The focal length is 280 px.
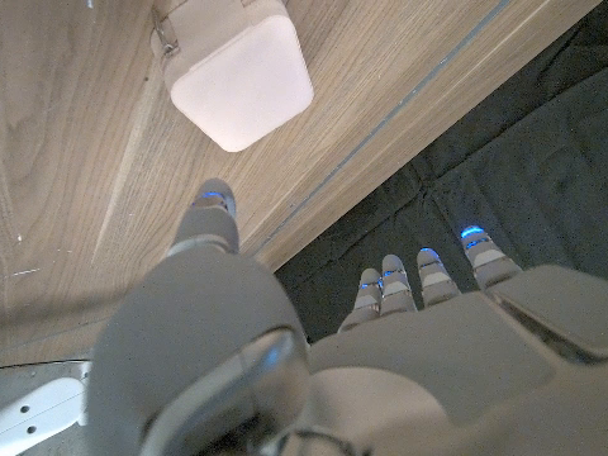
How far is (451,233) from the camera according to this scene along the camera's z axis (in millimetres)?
756

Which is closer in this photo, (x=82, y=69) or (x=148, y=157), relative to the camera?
(x=82, y=69)

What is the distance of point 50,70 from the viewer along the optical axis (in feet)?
0.669

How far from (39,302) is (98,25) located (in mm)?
430

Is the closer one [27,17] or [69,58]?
[27,17]

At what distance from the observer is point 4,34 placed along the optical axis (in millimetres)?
180

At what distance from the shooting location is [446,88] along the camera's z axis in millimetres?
495

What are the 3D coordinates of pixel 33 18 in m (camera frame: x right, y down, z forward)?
(-0.159, -0.113, 0.180)

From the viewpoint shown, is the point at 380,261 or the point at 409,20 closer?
the point at 409,20

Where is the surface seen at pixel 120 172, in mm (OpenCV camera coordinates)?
(-191, -52, 308)

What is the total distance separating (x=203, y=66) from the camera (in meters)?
0.199

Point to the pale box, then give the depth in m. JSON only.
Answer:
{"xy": [238, 77], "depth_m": 0.212}

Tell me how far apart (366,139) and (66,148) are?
0.415 metres

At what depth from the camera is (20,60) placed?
0.633 feet

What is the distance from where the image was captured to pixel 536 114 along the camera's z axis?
2.007 ft

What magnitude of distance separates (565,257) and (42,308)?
103.5 cm

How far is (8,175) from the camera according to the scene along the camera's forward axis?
9.91 inches

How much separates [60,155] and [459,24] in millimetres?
472
